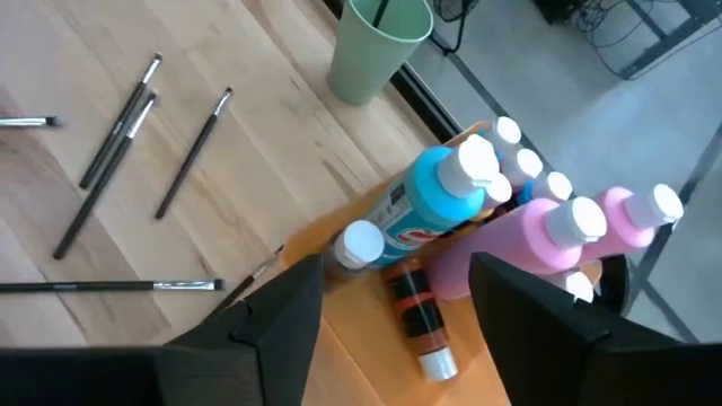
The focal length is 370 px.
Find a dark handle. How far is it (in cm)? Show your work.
Position in the image: (84, 213)
Edge pixels: (56, 259), (128, 137)
Apparent size = √((128 - 56)² + (259 - 137)²) = 142 px
Physical size ≈ 10.3 cm
Distance = focal length × physical size / apparent size = 370 × 10.3 / 142 = 26.8 cm
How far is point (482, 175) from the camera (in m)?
0.197
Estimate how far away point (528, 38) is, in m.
2.180
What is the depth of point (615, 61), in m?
2.449
